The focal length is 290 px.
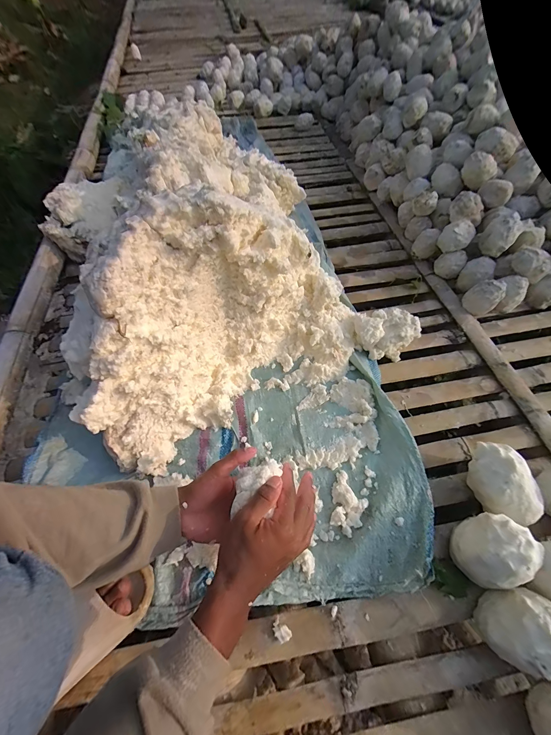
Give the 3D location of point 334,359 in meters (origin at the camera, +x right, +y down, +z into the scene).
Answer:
(0.126, -0.017, 0.608)

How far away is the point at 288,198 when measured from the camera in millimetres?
802

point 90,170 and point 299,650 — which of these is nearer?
point 299,650

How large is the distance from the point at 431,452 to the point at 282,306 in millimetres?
398

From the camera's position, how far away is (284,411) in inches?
22.65

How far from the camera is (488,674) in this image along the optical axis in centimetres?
36.4

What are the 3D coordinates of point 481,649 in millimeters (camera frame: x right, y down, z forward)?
(270, 371, 378)

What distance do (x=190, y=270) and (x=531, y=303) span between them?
78.3 centimetres

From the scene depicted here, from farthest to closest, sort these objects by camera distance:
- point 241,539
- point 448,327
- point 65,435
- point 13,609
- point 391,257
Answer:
point 391,257 > point 448,327 > point 65,435 > point 241,539 > point 13,609

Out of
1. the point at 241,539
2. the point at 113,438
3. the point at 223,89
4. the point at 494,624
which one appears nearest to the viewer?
the point at 241,539

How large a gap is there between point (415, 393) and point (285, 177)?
0.644m

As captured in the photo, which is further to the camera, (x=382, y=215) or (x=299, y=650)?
(x=382, y=215)

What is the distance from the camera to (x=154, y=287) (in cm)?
44.9

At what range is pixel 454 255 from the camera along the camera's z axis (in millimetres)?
705

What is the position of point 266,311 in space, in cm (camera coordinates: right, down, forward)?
(-1.7, -11.2, 57.3)

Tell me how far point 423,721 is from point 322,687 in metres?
0.123

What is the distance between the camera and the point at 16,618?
13.7 cm

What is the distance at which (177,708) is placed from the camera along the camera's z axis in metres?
0.227

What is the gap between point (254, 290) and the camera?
537 millimetres

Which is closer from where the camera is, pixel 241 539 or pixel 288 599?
pixel 241 539

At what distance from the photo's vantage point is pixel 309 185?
3.454 feet

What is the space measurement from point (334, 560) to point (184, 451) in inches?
12.40
